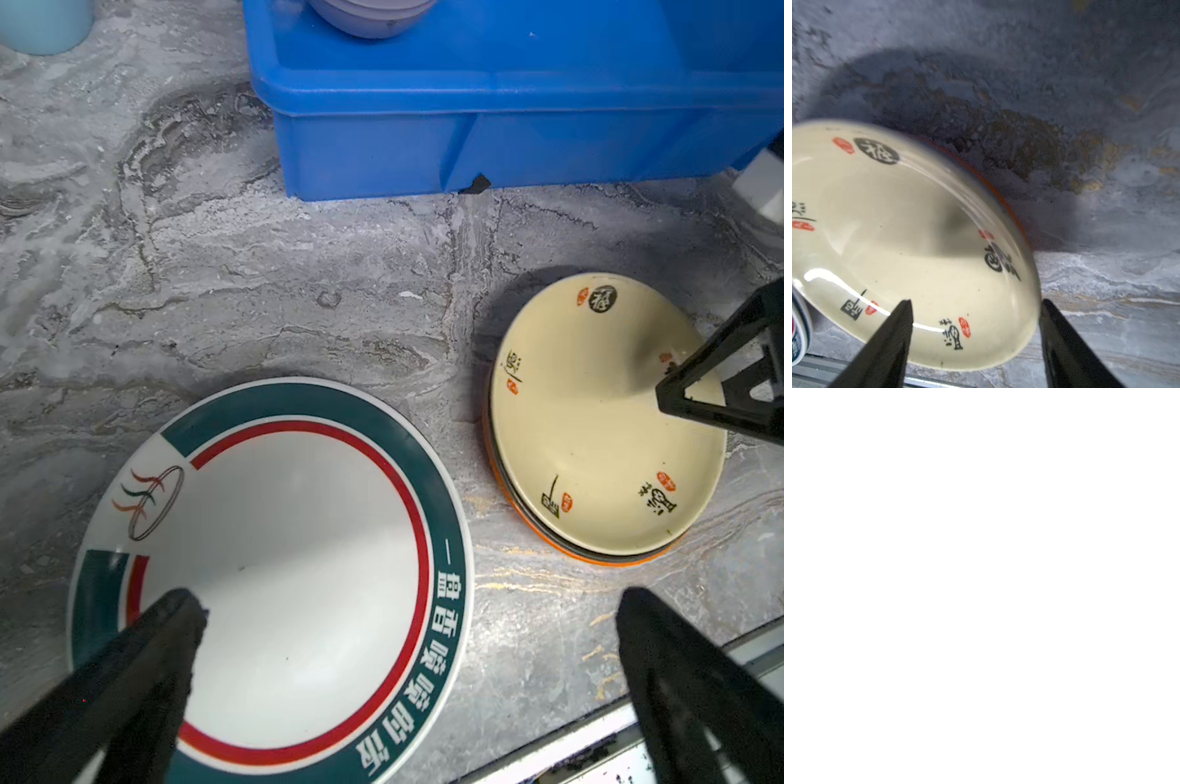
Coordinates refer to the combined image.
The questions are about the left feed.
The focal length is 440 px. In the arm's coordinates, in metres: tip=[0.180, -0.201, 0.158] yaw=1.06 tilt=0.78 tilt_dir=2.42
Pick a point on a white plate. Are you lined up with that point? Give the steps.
White plate: at (281, 555)
Going straight down, the gripper lands at: (351, 555)
Offset right in the picture ~ -0.034 m
Offset up in the picture ~ 0.000 m
Picture right, in the arm's axes = (cos(yaw), sin(yaw)) = (cos(1.06), sin(1.06)) = (0.489, 0.872)
Picture up, in the arm's axes = (-sin(yaw), cos(yaw)) = (-0.872, 0.489)
Move = offset right * picture right + offset up * picture up = -0.034 * (0.489, 0.872) + 0.000 * (-0.872, 0.489) = (-0.017, -0.030) m
Target = tip + move = (0.180, -0.201) + (-0.017, -0.030) = (0.163, -0.231) m
Distance to move = sqrt((-0.017)**2 + (-0.030)**2) = 0.034 m
Lined up (within 0.02 m)? 0.034 >= 0.02, so no
